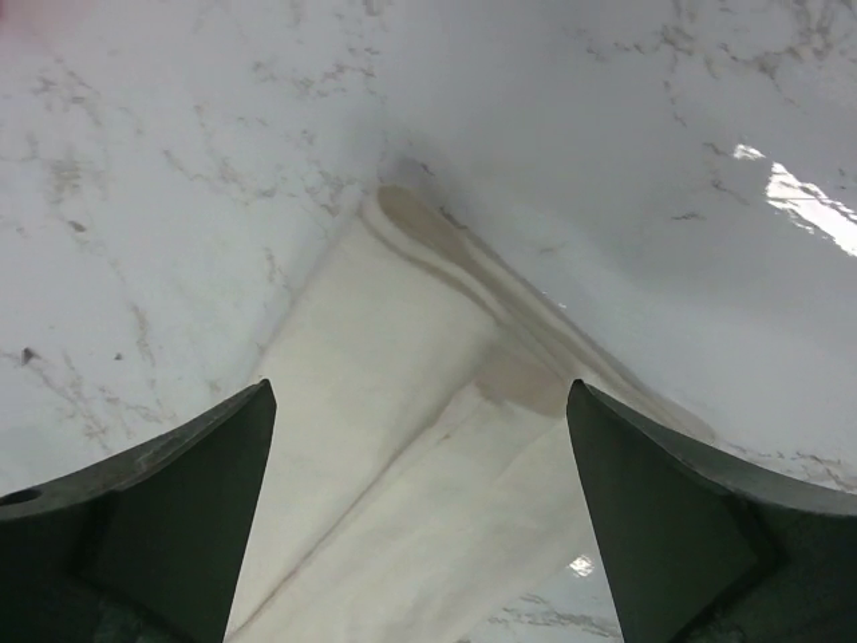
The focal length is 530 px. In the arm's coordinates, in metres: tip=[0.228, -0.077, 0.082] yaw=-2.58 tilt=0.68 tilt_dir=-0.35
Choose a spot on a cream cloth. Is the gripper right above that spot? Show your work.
Cream cloth: at (421, 501)
Where the gripper would land: (498, 321)
Error right in the image ~ -0.036 m
Error up in the image ~ -0.101 m
Image right, in the arm's axes = (cos(yaw), sin(yaw)) = (cos(-2.58), sin(-2.58)) = (-0.846, -0.533)
Image up, in the arm's axes = (-sin(yaw), cos(yaw)) = (0.533, -0.846)
Move = error right * image right + error up * image up = -0.036 * (-0.846, -0.533) + (-0.101) * (0.533, -0.846) = (-0.023, 0.105) m
New position = tip + move = (0.228, -0.077) + (-0.023, 0.105) = (0.205, 0.028) m
Length of the move = sqrt((-0.023)**2 + 0.105**2) = 0.107 m
Lined up (within 0.02 m)? 0.107 >= 0.02, so no
